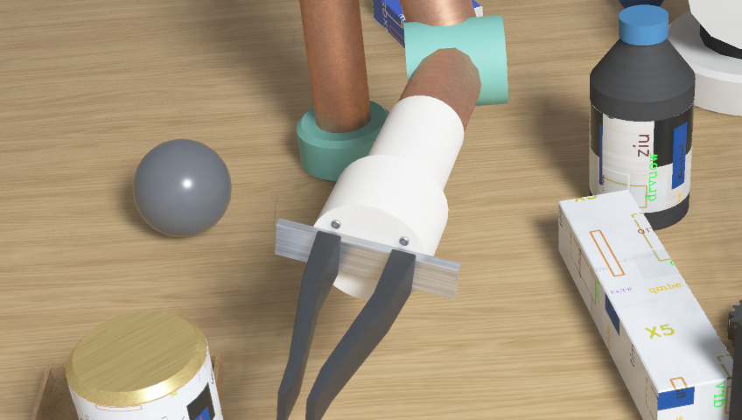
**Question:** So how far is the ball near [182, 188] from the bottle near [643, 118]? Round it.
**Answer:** roughly 12 in

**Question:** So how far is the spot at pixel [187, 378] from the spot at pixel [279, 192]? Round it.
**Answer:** roughly 14 in

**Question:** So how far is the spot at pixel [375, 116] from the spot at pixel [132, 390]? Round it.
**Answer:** roughly 16 in

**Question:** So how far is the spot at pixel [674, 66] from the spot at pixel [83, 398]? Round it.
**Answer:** roughly 17 in

